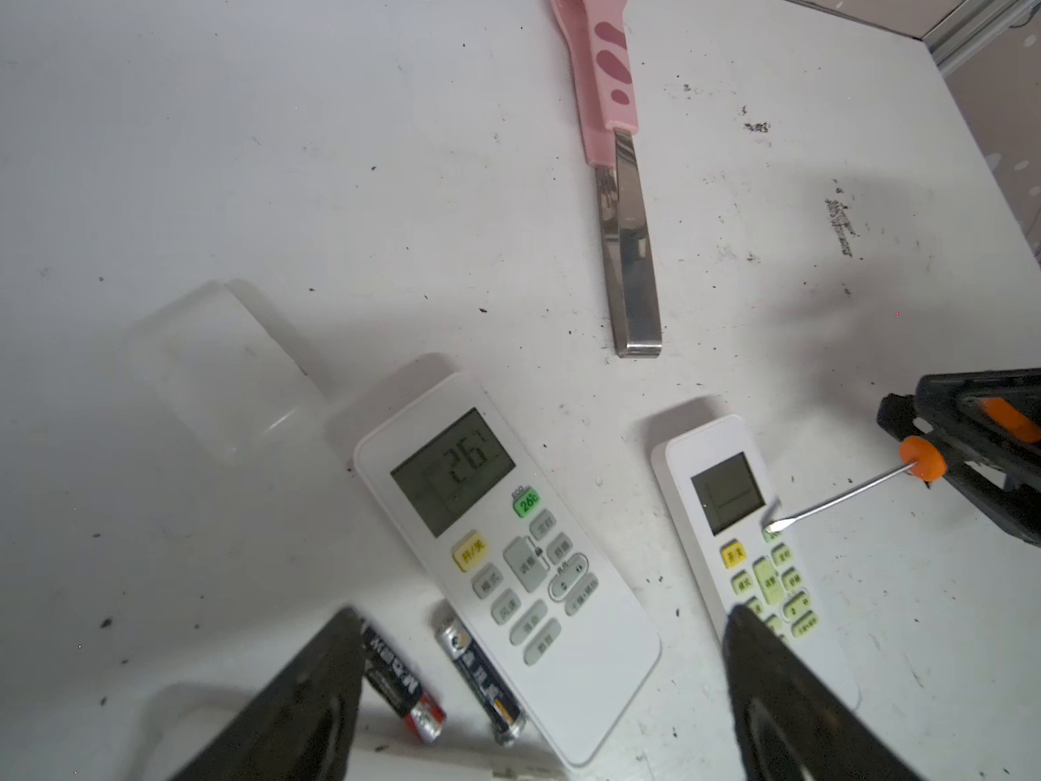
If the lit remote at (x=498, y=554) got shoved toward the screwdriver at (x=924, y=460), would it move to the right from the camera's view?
Yes.

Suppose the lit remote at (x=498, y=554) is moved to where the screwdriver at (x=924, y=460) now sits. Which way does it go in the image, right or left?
Right.

